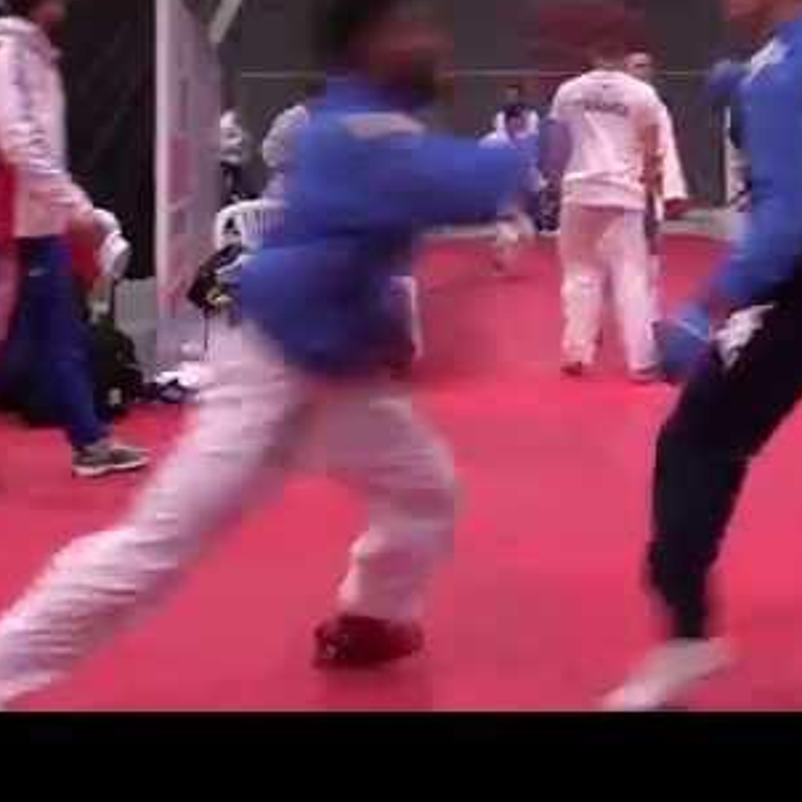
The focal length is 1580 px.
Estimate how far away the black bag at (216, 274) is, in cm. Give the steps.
Edge pixels: (226, 243), (210, 315)
True size ≈ 36.8 cm
Size in pixels = √((226 - 210)² + (315 - 243)²) = 74 px
Distance = focal length · true size / size in pixels = 1580 · 36.8 / 74 = 785.7 cm
